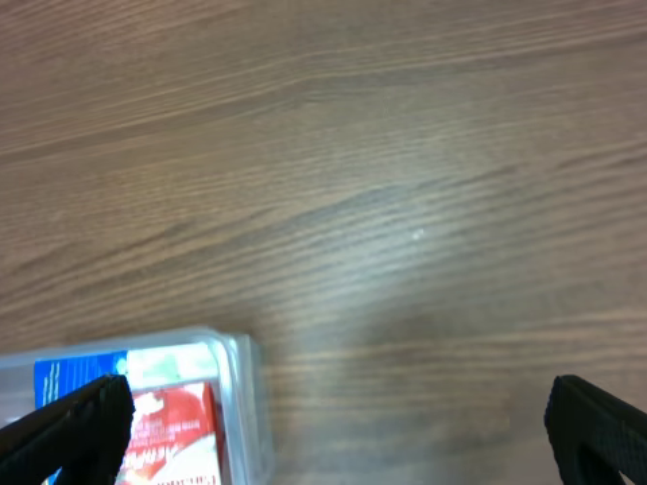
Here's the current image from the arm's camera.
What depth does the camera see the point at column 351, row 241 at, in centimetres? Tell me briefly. The depth is 34.6 centimeters.
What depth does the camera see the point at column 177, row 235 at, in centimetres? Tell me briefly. The depth is 36.9 centimeters.
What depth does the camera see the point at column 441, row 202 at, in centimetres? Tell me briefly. The depth is 33.9 centimeters.
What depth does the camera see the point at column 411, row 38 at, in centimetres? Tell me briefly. The depth is 35.8 centimeters.
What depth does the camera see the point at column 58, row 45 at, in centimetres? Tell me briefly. The depth is 41.0 centimeters.
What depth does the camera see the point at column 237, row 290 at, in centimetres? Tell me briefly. The depth is 35.6 centimeters.
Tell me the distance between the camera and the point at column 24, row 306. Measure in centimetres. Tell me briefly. About 38.3 centimeters from the camera.
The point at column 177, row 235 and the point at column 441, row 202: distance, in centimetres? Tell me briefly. That's roughly 21.8 centimeters.
